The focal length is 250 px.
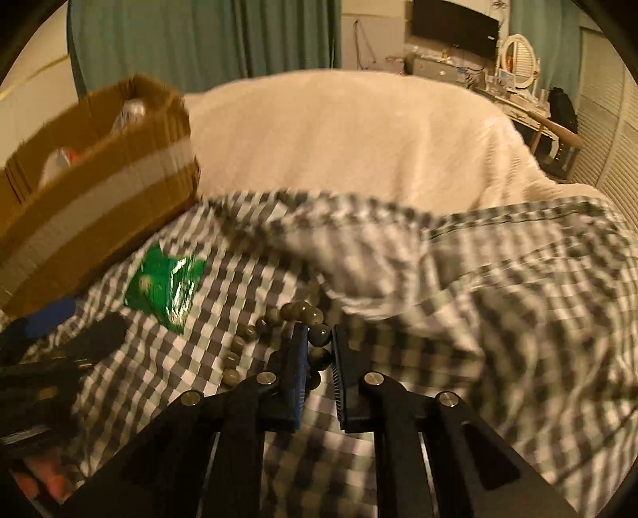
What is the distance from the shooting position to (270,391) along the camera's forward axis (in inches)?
2.84

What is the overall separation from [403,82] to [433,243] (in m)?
0.366

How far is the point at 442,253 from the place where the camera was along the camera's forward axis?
17.7 cm

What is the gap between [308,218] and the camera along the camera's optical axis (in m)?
0.169

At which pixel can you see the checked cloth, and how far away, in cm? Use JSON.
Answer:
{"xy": [498, 299], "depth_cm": 12.3}

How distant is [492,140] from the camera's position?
0.272m

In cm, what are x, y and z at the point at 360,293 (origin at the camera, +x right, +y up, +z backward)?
(2.8, -1.9, -16.1)

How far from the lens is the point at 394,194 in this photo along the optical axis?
0.771 feet

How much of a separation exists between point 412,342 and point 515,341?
0.210ft

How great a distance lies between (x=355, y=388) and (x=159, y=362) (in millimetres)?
150

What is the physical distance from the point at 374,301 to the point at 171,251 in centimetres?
19.4

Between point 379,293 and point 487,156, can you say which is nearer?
point 379,293

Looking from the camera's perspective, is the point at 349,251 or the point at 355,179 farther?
the point at 355,179

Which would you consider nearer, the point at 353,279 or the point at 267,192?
the point at 353,279

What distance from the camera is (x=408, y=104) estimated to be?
1.004 feet

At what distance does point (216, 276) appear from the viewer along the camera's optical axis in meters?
0.195

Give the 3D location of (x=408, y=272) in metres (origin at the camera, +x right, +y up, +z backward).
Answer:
(0.062, -0.005, -0.162)

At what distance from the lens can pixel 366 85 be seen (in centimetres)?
32.4
